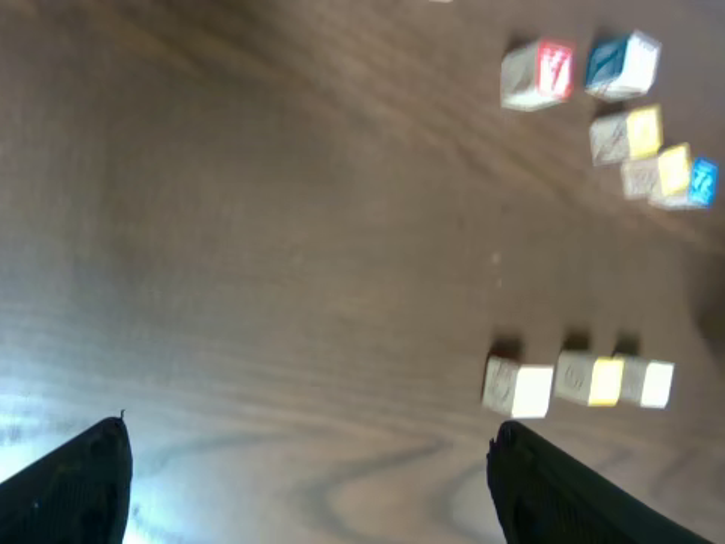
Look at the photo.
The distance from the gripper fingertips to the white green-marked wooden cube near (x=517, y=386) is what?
25.3 cm, roughly.
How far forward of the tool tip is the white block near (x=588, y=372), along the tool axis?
20.4 cm in the pointing direction.
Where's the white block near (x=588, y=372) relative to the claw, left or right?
Pretty sure it's right.
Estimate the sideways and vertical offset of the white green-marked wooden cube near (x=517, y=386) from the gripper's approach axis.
Shift 13.0 cm to the right and 12.8 cm down.
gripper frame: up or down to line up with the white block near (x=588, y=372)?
In the end effector's frame, the vertical direction toward the white block near (x=588, y=372) is down.
